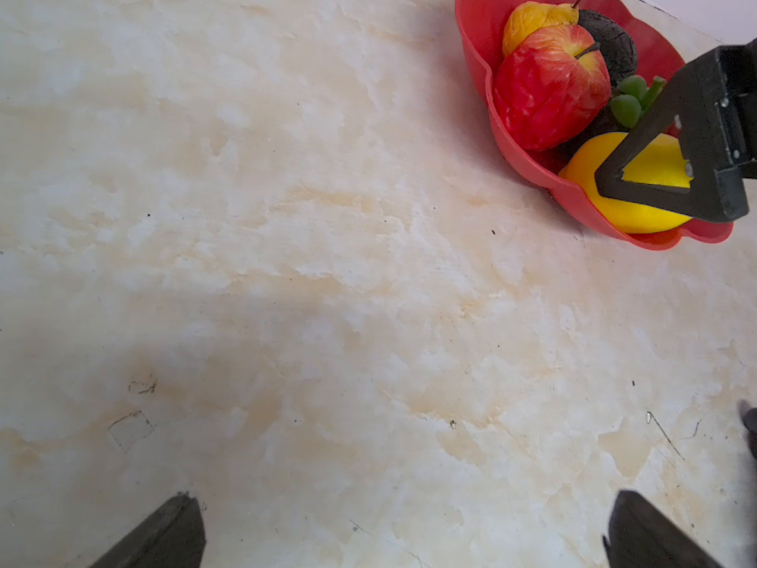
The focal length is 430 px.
When listing objects in order starting from the image's left edge, does the yellow lemon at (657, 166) come before or after the gripper?
Answer: After.
If the wrist camera were remounted upside down, on which side of the gripper would the yellow lemon show up in its photos, left or right?
Answer: Left.
